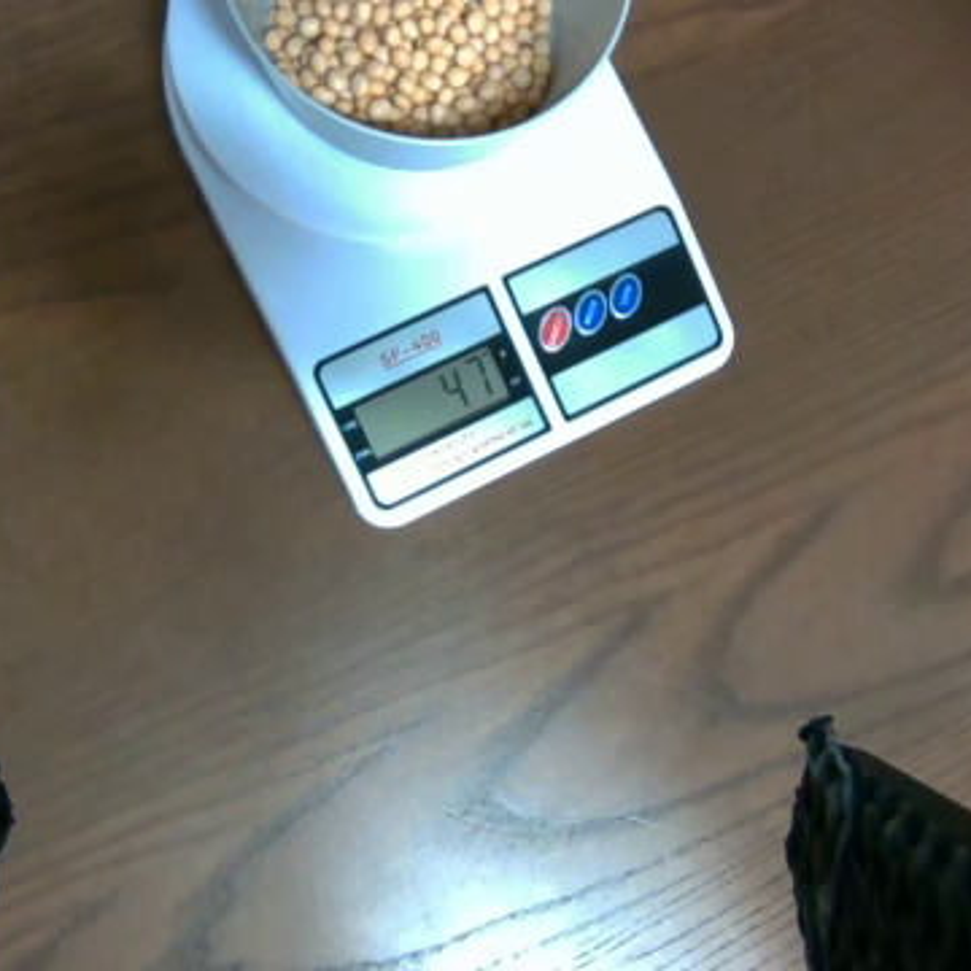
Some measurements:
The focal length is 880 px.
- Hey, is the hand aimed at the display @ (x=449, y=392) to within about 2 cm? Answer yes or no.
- No.
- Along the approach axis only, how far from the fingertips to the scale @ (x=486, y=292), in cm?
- 23.2 cm or so.
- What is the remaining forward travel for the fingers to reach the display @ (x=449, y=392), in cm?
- Roughly 21.6 cm.
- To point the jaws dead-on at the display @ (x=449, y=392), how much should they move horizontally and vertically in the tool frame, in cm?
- The gripper should go 1.4 cm right and 3.3 cm down.
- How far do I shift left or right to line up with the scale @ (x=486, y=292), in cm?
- Looks like 2.7 cm right.
